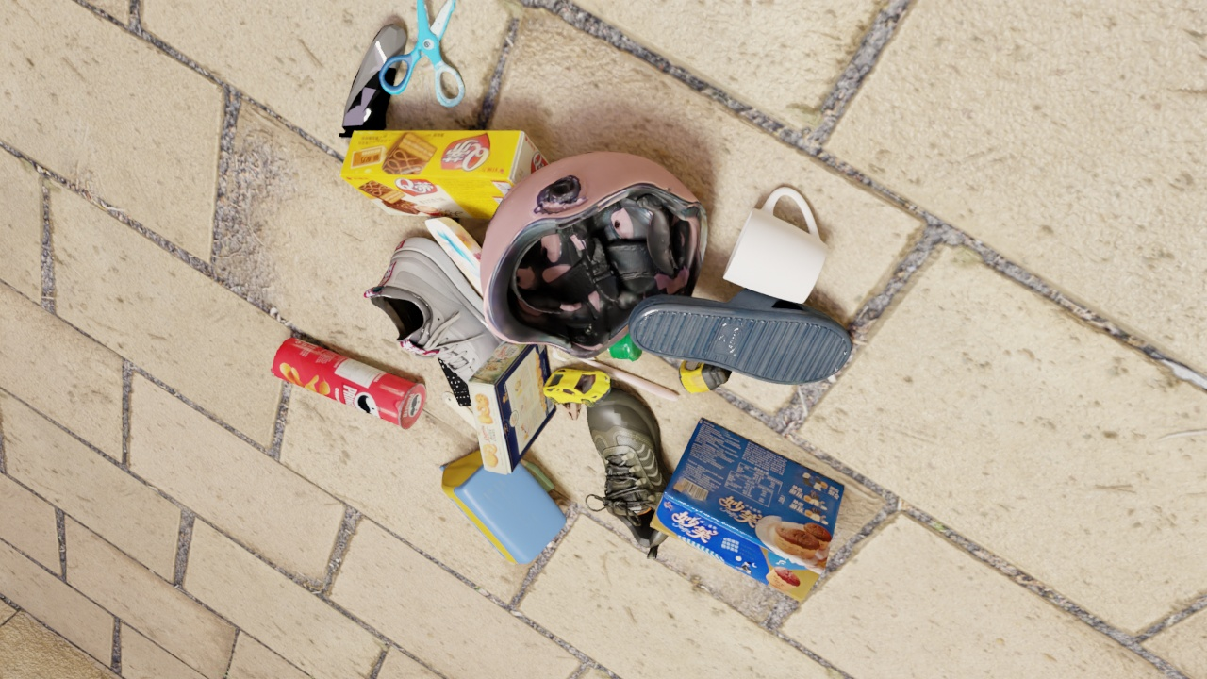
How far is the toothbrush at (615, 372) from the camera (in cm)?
113.9
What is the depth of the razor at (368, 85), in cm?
102.0
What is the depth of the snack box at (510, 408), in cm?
113.9
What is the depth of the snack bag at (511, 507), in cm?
131.6
